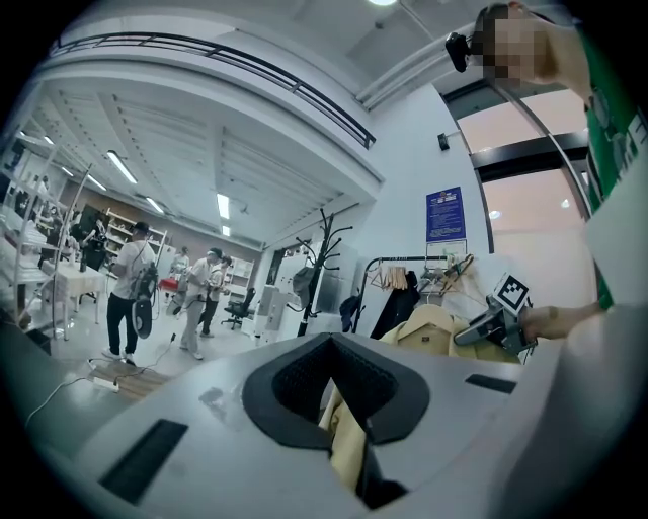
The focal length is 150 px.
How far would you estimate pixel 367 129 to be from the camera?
1.970 meters

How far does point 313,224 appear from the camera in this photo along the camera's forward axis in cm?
294.7

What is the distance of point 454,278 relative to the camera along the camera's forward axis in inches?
28.98

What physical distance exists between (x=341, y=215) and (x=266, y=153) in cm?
135.4

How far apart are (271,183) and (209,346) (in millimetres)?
3020

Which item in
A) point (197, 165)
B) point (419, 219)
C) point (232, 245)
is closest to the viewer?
point (419, 219)

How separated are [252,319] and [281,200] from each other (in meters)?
2.896

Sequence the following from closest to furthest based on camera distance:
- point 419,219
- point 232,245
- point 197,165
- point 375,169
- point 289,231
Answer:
point 419,219 → point 375,169 → point 197,165 → point 289,231 → point 232,245

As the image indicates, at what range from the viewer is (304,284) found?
3.127ft

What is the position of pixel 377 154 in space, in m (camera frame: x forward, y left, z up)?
(1.964, -0.761, 1.555)

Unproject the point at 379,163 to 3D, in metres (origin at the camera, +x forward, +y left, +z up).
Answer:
(1.628, -0.643, 1.154)

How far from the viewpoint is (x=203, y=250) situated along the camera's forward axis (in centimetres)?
428.4

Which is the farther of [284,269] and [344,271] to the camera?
[284,269]

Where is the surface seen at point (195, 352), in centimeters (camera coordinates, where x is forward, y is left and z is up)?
(172.5, 202.7, -146.0)

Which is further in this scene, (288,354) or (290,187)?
(290,187)

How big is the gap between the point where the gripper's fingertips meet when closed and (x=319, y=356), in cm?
2.7

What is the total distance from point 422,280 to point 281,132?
163.7cm

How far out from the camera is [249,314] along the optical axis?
3690mm

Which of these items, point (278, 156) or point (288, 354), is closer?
point (288, 354)

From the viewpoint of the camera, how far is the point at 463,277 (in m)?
0.694

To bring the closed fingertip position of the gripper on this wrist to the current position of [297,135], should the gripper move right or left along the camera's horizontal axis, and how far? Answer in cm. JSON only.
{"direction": "left", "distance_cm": 26.9}

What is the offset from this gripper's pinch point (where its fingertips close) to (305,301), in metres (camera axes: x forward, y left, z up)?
(0.817, 0.138, -0.215)

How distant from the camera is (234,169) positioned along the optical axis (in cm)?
201.5

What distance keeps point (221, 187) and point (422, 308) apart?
3450 mm

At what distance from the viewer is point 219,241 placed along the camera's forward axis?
4.575m

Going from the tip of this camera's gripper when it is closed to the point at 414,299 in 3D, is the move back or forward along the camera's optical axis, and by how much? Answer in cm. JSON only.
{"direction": "forward", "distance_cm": 67.9}

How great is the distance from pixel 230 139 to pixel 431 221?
2379mm
